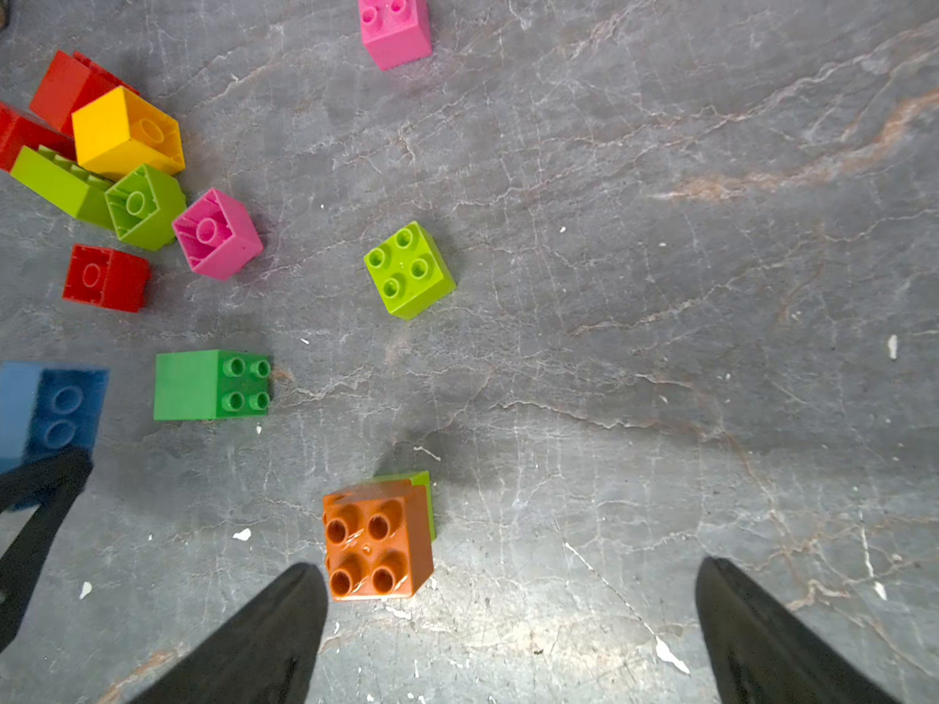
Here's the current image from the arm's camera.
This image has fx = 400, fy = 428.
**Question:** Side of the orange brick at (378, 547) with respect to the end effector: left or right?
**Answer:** left

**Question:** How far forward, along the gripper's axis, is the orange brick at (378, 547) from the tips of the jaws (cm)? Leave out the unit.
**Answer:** 3.4

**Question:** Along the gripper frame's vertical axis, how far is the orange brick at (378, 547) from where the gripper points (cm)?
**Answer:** 3.2 down

